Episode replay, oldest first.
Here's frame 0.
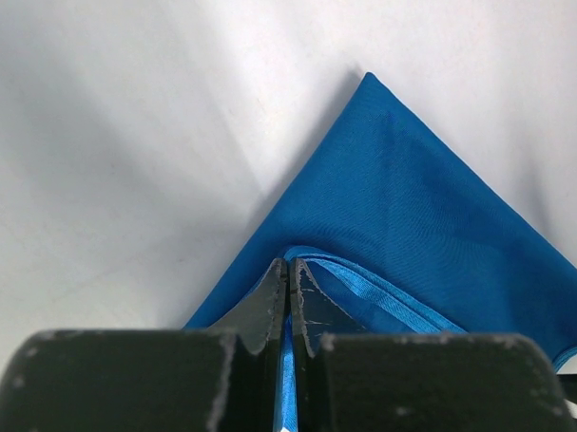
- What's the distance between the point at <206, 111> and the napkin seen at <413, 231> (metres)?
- 0.116 m
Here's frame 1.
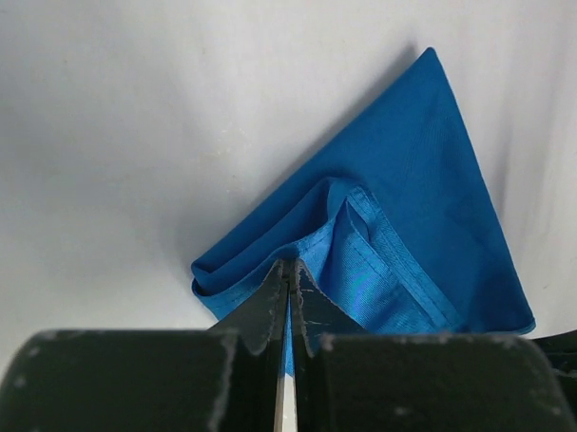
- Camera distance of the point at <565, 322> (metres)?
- 0.419 m
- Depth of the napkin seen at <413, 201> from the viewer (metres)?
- 0.211 m
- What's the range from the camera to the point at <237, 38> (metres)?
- 0.137 m
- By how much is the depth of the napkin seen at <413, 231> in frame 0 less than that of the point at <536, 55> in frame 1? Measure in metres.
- 0.046 m
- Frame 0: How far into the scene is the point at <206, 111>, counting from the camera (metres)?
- 0.150 m
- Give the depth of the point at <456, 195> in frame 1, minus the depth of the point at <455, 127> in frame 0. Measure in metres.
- 0.033 m
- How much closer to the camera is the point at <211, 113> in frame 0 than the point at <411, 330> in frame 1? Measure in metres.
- 0.085 m
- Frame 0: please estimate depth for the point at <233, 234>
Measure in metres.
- 0.167 m
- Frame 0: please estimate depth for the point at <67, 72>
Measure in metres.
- 0.133 m
